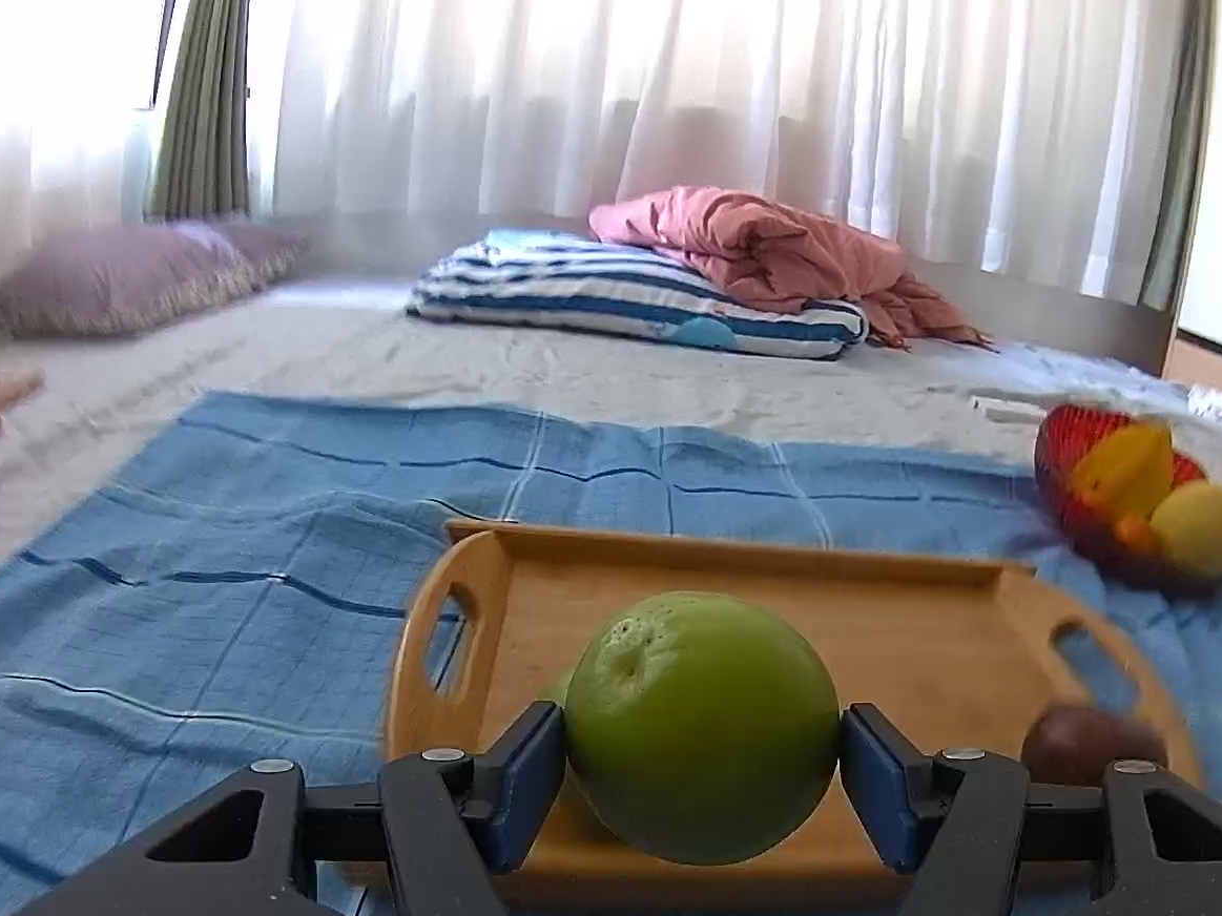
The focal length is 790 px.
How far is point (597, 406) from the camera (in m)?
0.782
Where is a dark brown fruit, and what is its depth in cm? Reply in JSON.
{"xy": [1070, 745], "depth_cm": 27.6}
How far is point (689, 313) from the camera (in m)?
1.100
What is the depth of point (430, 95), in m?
1.385
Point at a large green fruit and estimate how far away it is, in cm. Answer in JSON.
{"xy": [702, 716], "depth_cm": 12.4}
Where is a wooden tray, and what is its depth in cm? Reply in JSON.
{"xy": [941, 641], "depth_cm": 42.0}
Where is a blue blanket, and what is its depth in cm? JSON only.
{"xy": [212, 611], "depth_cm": 33.8}
